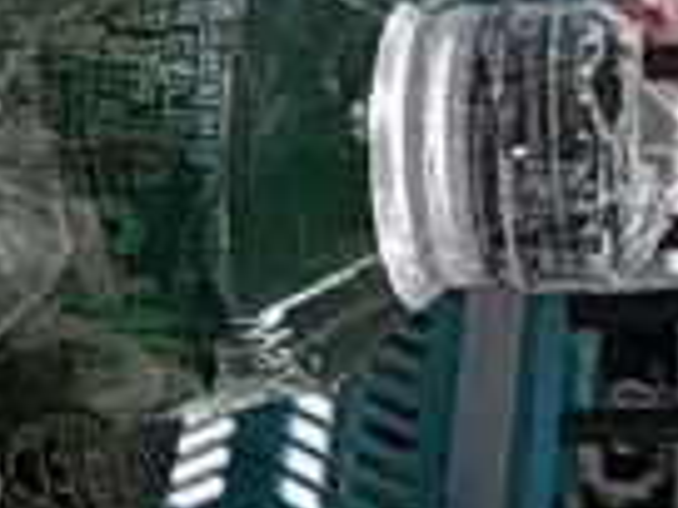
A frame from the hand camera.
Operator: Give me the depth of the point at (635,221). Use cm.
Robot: 14.2
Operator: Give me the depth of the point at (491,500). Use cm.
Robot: 41.5
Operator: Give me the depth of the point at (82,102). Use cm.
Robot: 14.7
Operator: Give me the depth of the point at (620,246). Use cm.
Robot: 14.3
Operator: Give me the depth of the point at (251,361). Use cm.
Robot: 15.1
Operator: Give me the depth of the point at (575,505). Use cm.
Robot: 224.9
